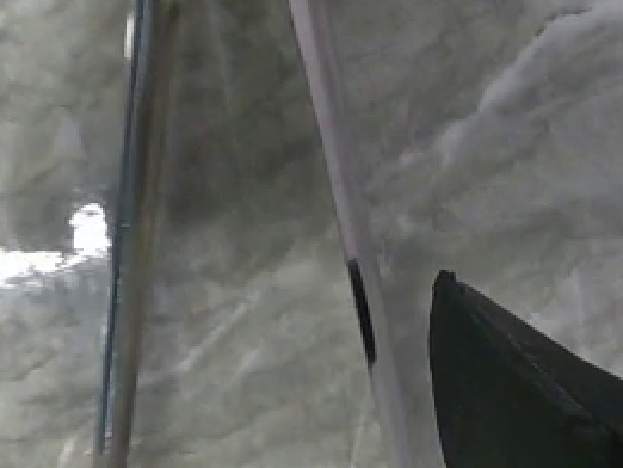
Compare point column 392, row 376 with point column 137, row 27: which one is closer to the camera? Answer in JSON. -> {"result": "point column 137, row 27"}
How much is the distance from point column 149, row 447 to point column 34, row 180? Measure in cm. Answer in JSON. -> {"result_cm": 5.9}
What's the range from the camera to point column 435, row 213? Measure in cm. Answer in JSON. -> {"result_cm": 16.6}
In this image, which is closer: point column 149, row 447 or point column 58, row 144? Answer in JSON. -> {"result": "point column 58, row 144"}
distance camera point column 34, row 180
Measure in cm. Answer in JSON. -> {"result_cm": 16.0}
Between point column 399, row 402 and point column 435, row 213, how far is it? Measure in cm. Answer in JSON. -> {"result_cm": 3.9}
what is distance of point column 399, row 402 to the camera
Measure in cm. Answer in JSON. -> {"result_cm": 18.2}
